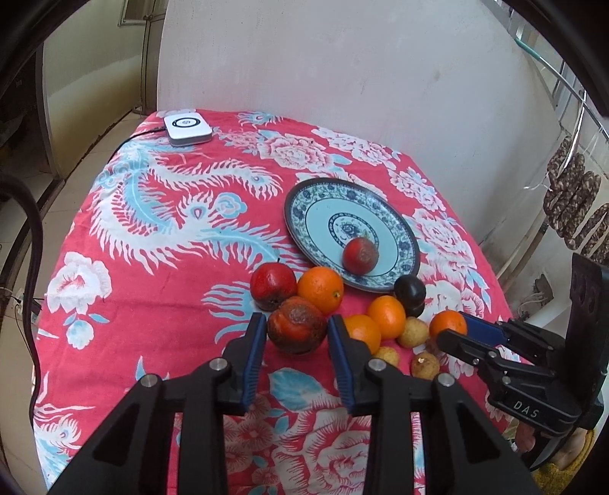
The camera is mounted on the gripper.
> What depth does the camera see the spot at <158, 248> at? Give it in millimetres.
about 161 mm
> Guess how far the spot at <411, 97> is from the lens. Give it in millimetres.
about 354 mm
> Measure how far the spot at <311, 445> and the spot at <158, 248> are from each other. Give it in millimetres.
about 176 mm
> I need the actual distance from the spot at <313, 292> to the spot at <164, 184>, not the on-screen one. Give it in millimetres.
about 183 mm
